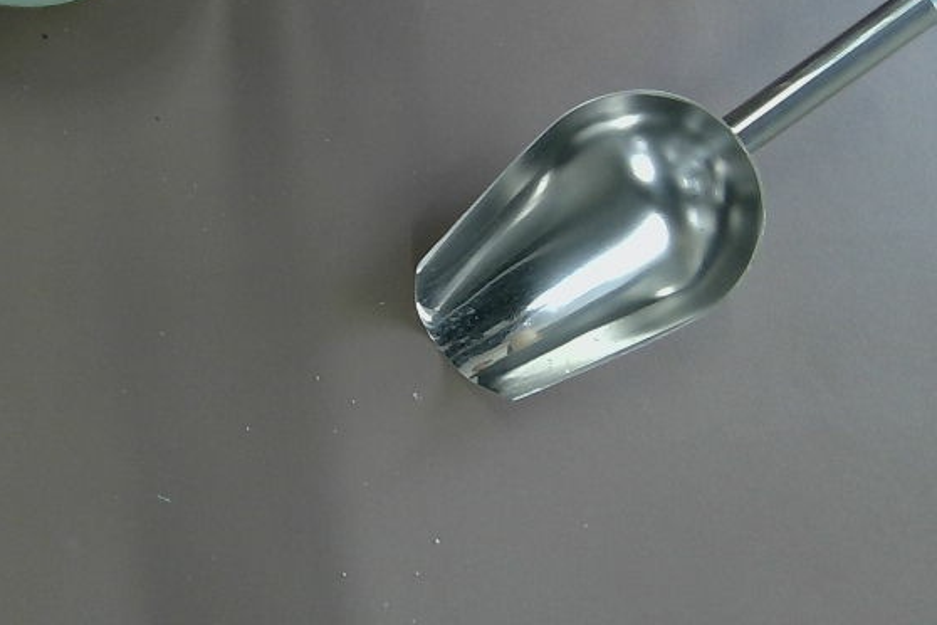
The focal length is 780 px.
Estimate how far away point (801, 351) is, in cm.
34.5
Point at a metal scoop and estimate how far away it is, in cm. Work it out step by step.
Location: (601, 239)
Edge pixels: (646, 90), (739, 278)
Apparent size = sqrt((739 - 646)^2 + (278 - 90)^2) = 210 px
Real size ≈ 8.5 cm
Depth = focal length * real size / apparent size = 780 * 8.5 / 210 = 31.6 cm
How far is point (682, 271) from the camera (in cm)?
31.9
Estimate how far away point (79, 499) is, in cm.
34.0
